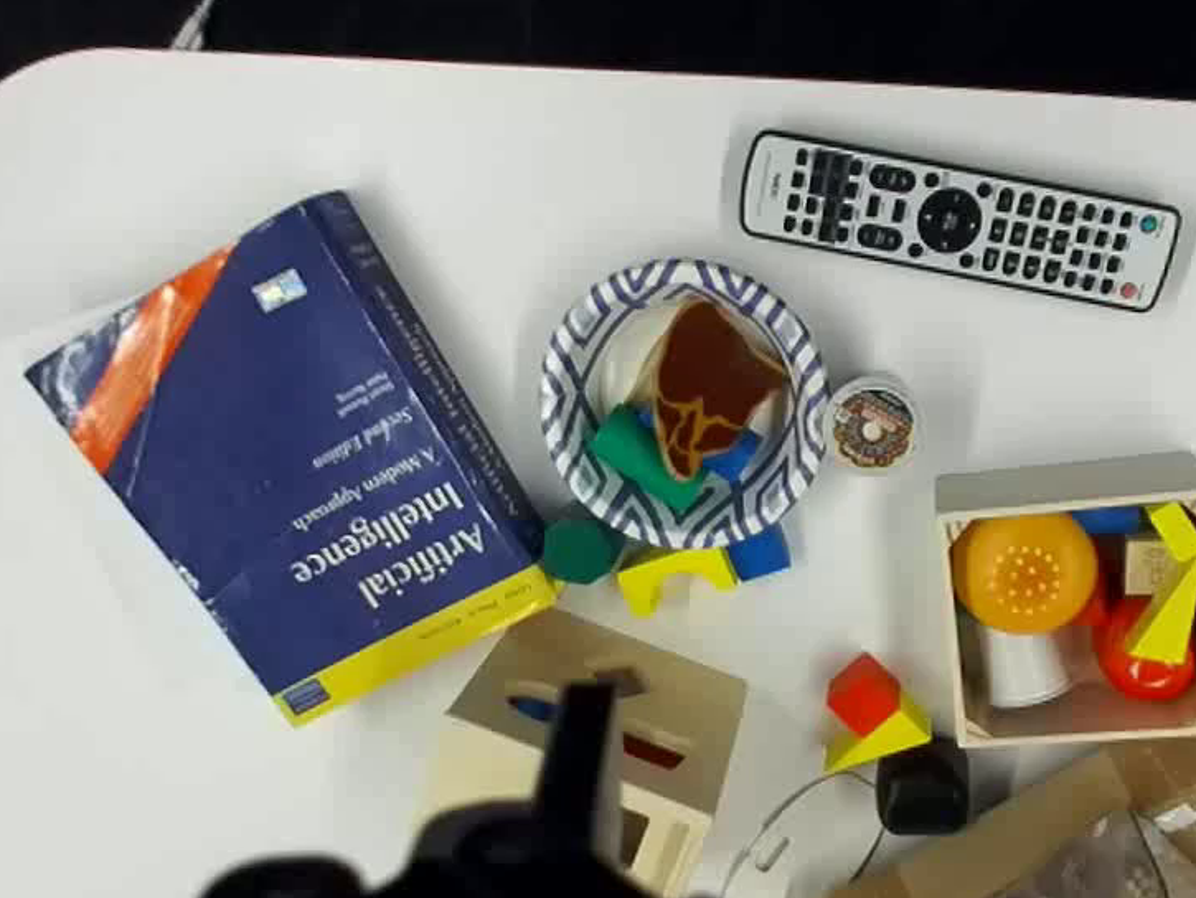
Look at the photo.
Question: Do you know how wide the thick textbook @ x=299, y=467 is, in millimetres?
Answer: 192

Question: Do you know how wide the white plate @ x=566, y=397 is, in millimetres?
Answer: 151

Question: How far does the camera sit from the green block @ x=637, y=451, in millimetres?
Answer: 632

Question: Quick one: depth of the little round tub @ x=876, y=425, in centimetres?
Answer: 59.7

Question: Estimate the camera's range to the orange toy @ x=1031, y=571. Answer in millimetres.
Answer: 606

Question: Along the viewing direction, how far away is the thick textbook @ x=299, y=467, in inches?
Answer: 25.3

